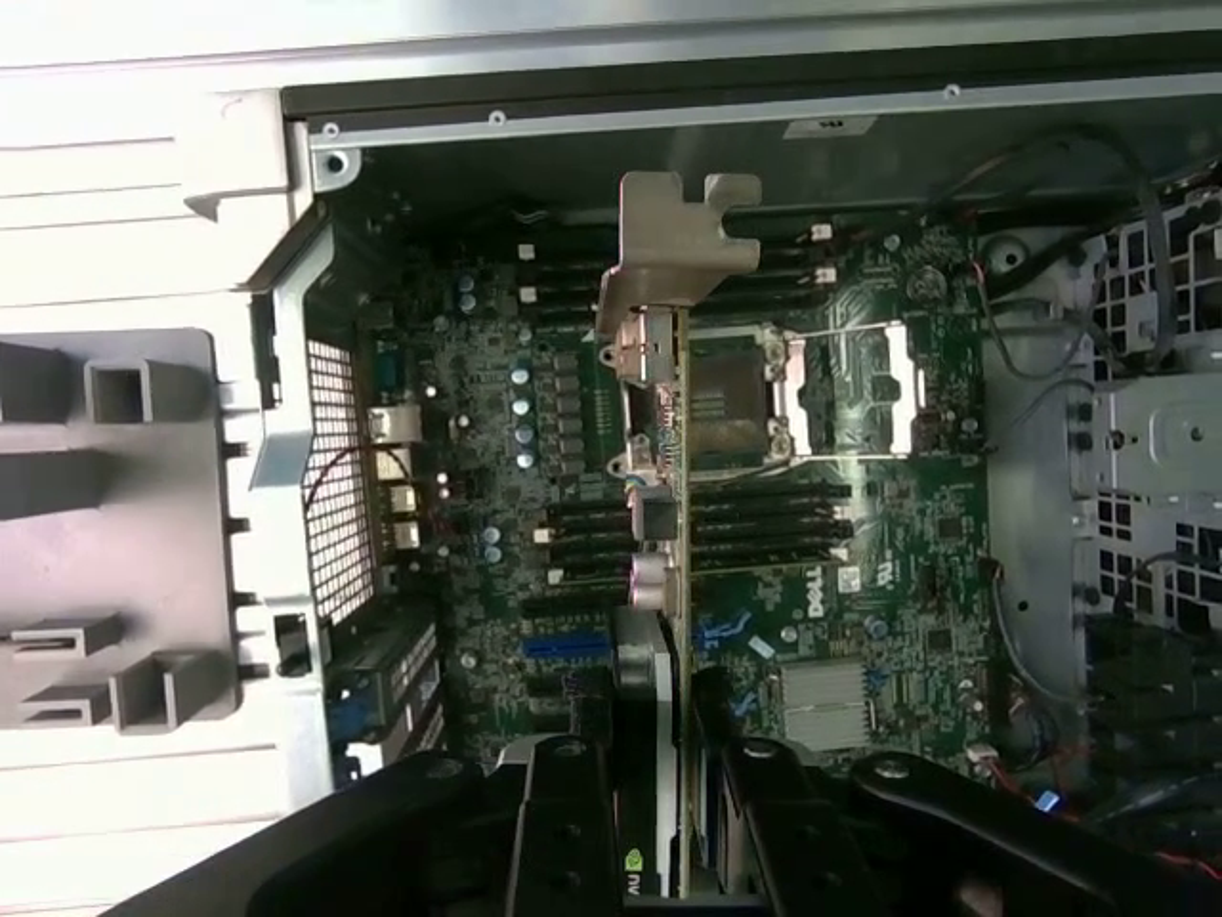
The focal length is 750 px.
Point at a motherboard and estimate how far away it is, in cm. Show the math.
Pixel: (829, 367)
Endpoints: (388, 508), (985, 489)
Span in pixels = sqrt((985 - 388)**2 + (508 - 489)**2) = 597 px
Actual span ~ 30.2 cm
Distance = focal length * actual span / span in pixels = 750 * 30.2 / 597 = 37.9 cm
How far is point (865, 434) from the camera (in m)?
0.379
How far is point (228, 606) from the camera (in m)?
0.395
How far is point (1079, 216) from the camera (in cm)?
38.7
